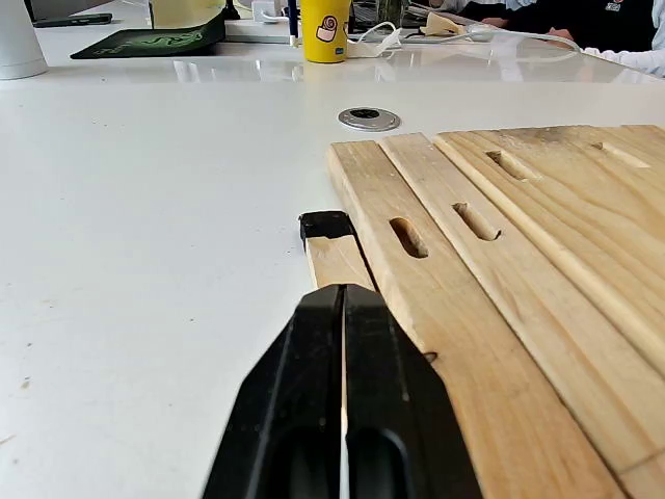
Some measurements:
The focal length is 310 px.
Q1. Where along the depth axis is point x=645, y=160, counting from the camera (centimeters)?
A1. 20.3 centimeters.

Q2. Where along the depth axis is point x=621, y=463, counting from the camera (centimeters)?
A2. 7.8 centimeters.

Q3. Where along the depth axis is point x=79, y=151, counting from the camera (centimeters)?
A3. 23.8 centimeters.

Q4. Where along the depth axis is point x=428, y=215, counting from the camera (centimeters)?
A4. 15.7 centimeters.

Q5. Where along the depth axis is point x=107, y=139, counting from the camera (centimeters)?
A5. 25.4 centimeters.

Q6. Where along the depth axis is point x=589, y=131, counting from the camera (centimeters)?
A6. 23.4 centimeters.

